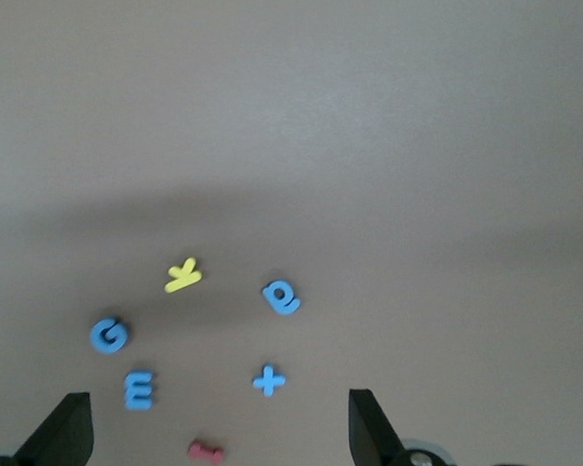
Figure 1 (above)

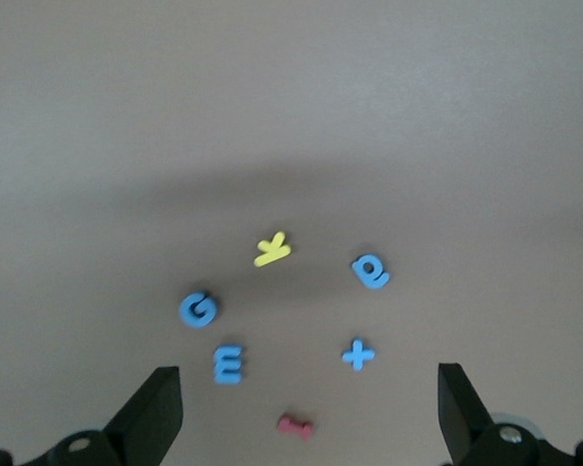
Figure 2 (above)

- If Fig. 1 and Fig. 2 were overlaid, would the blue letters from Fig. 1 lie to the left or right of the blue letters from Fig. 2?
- Left.
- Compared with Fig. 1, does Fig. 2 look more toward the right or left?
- Left.
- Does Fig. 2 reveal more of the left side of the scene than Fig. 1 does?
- Yes.
